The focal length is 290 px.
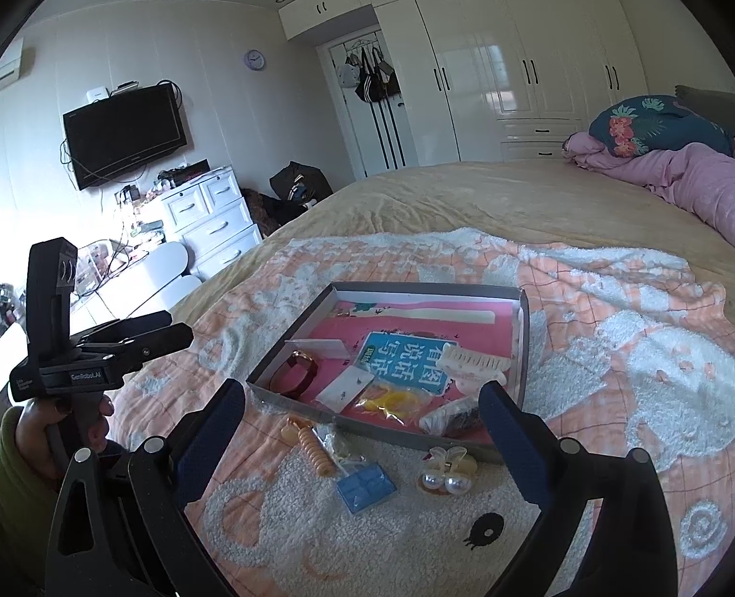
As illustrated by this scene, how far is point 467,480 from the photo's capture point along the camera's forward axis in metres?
0.193

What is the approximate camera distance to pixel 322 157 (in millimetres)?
2834

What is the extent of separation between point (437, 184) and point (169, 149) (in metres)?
1.555

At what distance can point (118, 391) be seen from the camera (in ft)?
1.268

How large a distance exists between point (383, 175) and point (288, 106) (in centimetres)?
159.5

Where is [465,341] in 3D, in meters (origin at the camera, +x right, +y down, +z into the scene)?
(0.122, 0.053, 0.348)

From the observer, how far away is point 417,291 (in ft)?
1.401

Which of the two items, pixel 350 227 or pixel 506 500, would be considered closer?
pixel 506 500

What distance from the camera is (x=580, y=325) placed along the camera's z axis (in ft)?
0.999

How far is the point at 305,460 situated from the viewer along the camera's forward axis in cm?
25.8

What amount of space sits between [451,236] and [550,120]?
7.383 ft

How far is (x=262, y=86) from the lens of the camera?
1.961 meters

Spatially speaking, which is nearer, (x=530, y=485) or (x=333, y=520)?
(x=530, y=485)

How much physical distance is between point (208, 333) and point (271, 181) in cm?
208.5

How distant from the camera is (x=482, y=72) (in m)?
1.771

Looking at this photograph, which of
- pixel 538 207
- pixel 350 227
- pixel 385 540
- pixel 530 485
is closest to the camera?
pixel 530 485

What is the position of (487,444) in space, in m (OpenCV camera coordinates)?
(0.097, 0.117, 0.201)
